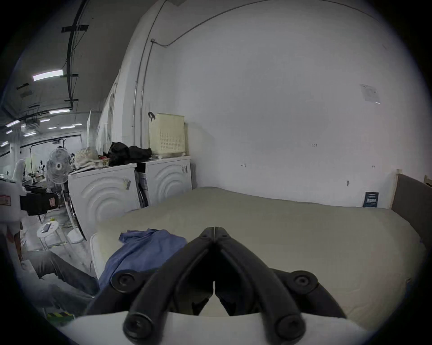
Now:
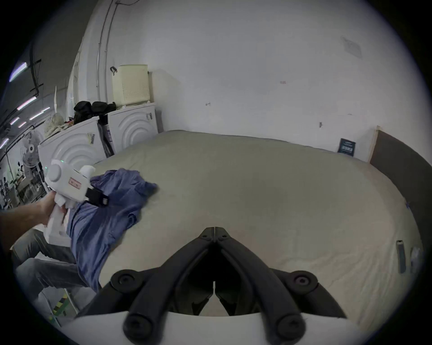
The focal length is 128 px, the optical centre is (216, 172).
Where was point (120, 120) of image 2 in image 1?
[157, 171]
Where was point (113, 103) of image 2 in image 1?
[149, 149]
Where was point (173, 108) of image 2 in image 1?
[208, 164]
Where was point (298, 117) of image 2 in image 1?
[328, 178]
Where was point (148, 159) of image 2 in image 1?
[190, 224]
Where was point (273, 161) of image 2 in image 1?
[309, 232]
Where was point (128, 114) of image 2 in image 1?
[165, 165]
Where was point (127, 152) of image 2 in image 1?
[163, 209]
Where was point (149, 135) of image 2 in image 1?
[183, 189]
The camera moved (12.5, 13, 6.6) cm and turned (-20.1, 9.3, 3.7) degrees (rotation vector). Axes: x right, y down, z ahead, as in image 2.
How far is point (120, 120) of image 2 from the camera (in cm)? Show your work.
Same point in image 1: (157, 171)
Lens distortion: too large to triangulate
Estimated depth ≈ 84.9 cm
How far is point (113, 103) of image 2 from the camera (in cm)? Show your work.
Same point in image 1: (149, 149)
Lens distortion: too large to triangulate
Estimated depth ≈ 95.4 cm
